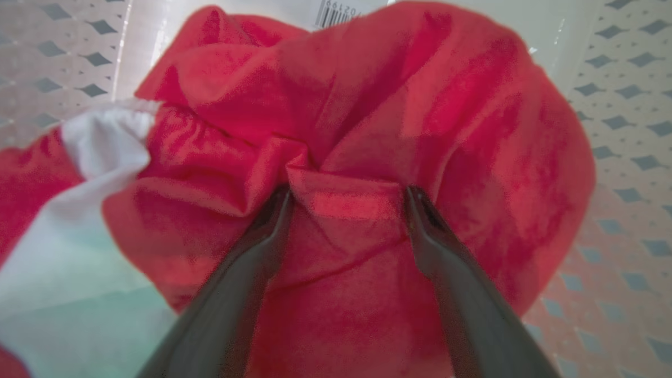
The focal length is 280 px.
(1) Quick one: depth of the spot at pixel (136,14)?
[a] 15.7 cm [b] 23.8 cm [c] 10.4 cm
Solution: c
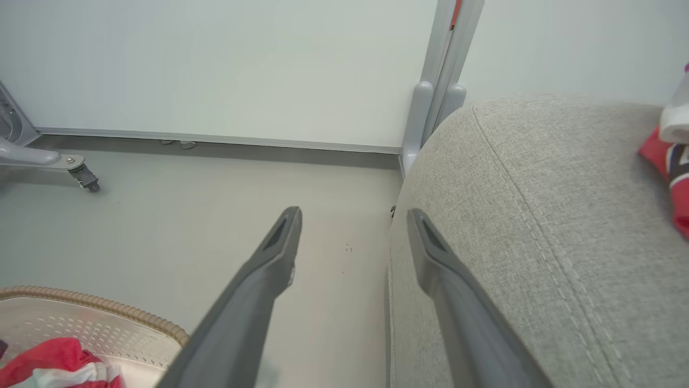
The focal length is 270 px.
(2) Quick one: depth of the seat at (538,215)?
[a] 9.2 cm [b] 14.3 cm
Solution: b
